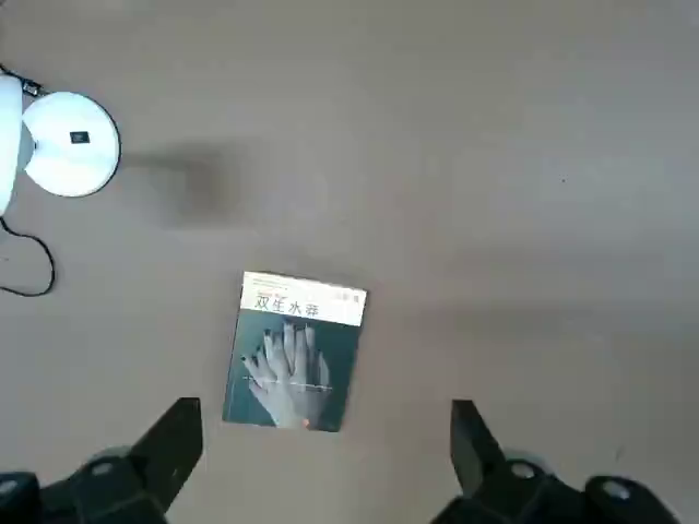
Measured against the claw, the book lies left.
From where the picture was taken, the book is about 57.5 centimetres away.
